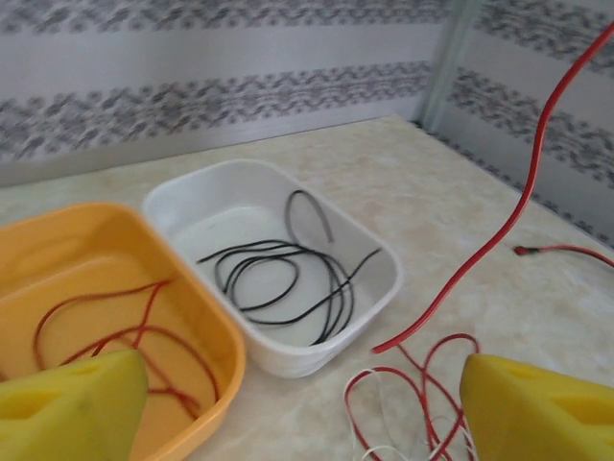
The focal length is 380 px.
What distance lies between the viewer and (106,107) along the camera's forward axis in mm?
458

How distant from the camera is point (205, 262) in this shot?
1.305 feet

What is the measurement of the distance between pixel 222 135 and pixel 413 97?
412 mm

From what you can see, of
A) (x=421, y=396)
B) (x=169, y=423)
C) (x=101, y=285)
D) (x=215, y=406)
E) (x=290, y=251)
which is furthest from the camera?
(x=290, y=251)

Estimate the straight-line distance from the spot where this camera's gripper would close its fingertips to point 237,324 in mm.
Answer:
192

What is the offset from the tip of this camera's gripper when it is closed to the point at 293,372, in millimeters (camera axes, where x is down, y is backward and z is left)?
(75, -204, 7)

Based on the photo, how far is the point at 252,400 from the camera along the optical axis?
300mm

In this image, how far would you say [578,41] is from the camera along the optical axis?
0.54 m

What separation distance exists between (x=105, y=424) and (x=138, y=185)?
45.4 centimetres

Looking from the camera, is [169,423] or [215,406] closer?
[215,406]

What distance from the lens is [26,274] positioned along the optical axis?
34.2cm

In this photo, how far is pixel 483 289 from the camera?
42.4 cm

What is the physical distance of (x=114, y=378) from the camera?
8.0cm

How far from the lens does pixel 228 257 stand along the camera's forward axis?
0.41 meters

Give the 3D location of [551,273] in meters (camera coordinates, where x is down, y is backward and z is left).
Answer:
(0.048, -0.458, -0.307)

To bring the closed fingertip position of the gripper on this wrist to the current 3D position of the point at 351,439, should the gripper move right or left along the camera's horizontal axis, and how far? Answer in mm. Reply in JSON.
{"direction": "right", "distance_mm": 38}

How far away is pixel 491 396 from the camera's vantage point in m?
0.08

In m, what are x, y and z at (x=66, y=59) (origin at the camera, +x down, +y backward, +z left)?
(-0.190, -0.407, 0.255)

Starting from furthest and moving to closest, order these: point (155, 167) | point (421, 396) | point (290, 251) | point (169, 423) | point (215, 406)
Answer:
point (155, 167), point (290, 251), point (421, 396), point (169, 423), point (215, 406)

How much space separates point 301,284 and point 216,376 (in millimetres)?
129

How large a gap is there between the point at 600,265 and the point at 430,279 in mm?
246

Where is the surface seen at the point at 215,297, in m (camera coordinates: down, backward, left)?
(0.049, -0.290, 0.065)

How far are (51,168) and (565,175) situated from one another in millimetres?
754

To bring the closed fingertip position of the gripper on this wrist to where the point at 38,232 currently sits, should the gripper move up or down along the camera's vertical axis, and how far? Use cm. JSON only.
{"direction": "up", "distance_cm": 3.5}

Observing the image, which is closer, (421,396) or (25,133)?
(421,396)

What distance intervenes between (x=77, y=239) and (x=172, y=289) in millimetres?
114

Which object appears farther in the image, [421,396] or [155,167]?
[155,167]
